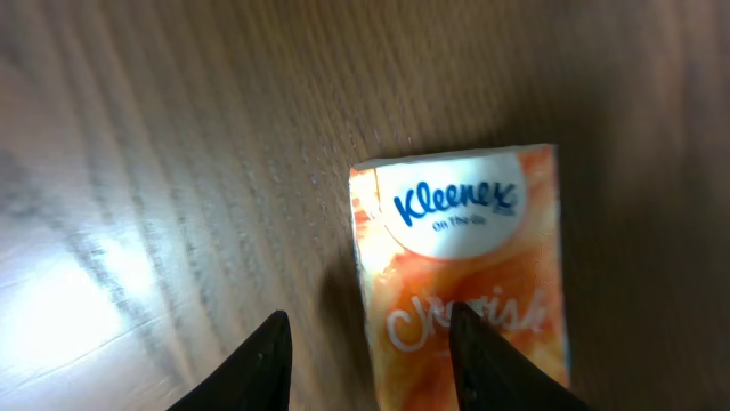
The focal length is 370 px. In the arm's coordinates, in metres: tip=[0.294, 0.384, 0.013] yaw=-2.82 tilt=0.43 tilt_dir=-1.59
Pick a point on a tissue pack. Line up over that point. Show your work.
Tissue pack: at (463, 263)
Spot straight below the gripper: (350, 312)
Offset right in the image ≈ 0.024 m
Offset up in the image ≈ 0.022 m
Image right, in the arm's axes = (cos(yaw), sin(yaw)) = (cos(-2.82), sin(-2.82)) = (-0.949, -0.316)
Image up, in the arm's axes = (-sin(yaw), cos(yaw)) = (0.316, -0.949)
Move = offset right × image right + offset up × image up = 0.024 × (-0.949, -0.316) + 0.022 × (0.316, -0.949) = (-0.016, -0.028) m
Target = tip + move = (0.294, 0.384) + (-0.016, -0.028) = (0.278, 0.356) m
Distance to move = √((-0.016)² + (-0.028)²) = 0.032 m
Lined up before moving (within 0.02 m)? 0.032 ≥ 0.02, so no
